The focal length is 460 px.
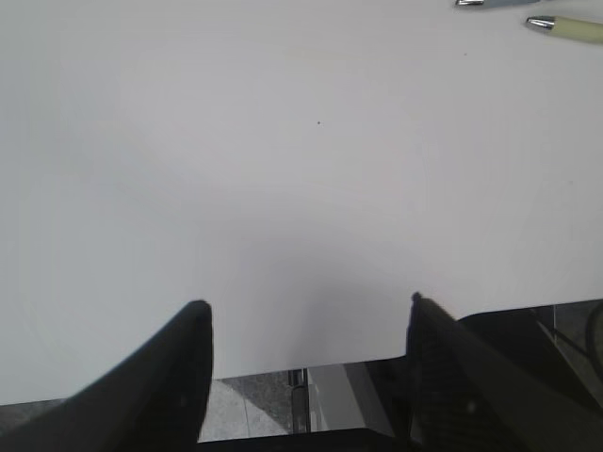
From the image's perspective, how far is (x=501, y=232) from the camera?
323 millimetres

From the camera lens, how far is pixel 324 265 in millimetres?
318

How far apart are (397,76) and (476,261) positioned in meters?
0.138

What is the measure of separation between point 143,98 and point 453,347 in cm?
27.3

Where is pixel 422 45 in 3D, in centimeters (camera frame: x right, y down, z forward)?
(8.1, -11.1, 31.4)

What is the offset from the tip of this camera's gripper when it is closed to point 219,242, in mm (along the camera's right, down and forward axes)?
(-59, -10, 193)

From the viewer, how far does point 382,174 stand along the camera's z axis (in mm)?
317

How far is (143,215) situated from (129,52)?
0.107 metres

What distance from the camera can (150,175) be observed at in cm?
30.9

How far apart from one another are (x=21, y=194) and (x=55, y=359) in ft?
0.366

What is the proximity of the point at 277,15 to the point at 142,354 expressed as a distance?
26.9cm

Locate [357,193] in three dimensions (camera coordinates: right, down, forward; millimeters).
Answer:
(38, -12, 317)

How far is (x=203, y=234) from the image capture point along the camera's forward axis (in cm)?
31.3

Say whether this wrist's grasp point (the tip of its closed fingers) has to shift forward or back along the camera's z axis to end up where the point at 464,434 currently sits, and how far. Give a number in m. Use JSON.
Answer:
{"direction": "back", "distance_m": 0.036}

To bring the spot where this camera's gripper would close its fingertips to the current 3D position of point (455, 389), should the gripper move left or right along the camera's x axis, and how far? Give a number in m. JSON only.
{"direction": "right", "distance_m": 0.027}

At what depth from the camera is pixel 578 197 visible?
325 mm

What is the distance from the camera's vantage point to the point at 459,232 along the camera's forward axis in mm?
322

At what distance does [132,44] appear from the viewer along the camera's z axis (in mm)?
305

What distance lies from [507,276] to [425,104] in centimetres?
13.3

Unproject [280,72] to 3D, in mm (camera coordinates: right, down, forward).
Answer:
(-15, -92, 310)

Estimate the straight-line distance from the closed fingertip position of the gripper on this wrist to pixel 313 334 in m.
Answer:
0.206

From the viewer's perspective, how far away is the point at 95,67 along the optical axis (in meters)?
0.305
